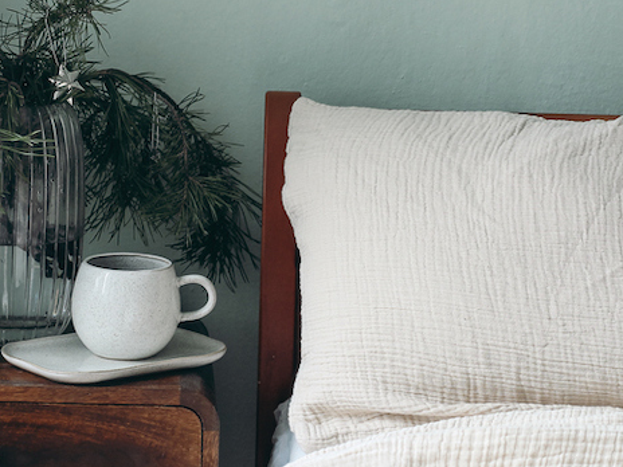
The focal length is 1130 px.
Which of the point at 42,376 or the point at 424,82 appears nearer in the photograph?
the point at 42,376

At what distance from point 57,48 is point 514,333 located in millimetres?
691

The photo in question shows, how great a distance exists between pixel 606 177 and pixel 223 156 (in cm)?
56

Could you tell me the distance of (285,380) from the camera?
5.29 ft

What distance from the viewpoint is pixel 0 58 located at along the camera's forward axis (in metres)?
1.49

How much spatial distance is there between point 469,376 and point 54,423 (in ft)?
1.60

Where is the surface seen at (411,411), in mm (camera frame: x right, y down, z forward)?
(114, 200, 1288)

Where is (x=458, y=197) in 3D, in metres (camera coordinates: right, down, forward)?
(0.18, -0.04, 1.39)

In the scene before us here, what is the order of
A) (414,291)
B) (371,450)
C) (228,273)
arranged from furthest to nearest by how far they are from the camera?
(228,273) > (414,291) > (371,450)

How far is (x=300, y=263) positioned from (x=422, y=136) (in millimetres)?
270

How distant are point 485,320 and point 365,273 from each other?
16 cm

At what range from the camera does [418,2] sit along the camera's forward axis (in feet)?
5.50

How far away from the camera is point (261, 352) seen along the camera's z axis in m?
1.62

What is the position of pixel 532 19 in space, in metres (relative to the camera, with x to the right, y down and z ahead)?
(0.34, -0.33, 1.68)

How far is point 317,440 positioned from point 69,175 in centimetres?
47

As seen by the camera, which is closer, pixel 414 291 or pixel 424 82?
pixel 414 291

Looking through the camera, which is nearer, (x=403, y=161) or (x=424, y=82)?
(x=403, y=161)

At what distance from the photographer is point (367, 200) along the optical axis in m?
1.41

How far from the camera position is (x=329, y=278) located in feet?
4.58

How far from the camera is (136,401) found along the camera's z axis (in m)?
1.36

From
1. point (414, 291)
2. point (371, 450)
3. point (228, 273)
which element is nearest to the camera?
point (371, 450)

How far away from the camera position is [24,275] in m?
1.49

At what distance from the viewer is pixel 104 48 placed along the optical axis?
1.65 m
